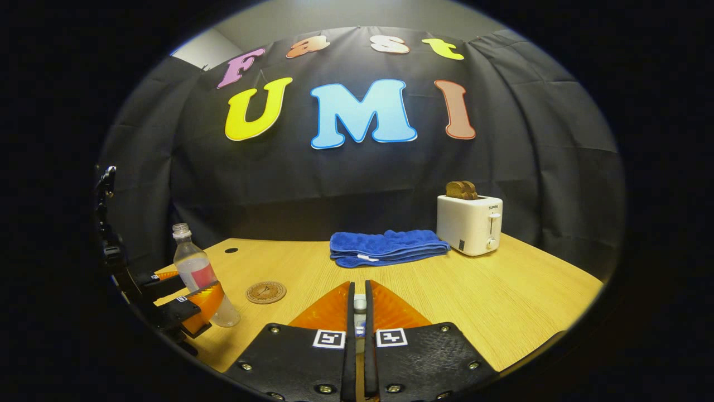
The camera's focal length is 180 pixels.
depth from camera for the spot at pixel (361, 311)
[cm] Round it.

9 centimetres

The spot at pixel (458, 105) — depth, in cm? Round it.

55 centimetres

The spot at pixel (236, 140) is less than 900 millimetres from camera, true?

yes

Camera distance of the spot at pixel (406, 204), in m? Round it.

0.63 metres

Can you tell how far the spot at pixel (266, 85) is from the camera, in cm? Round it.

52 centimetres

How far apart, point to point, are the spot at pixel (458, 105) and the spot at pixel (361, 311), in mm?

845 millimetres

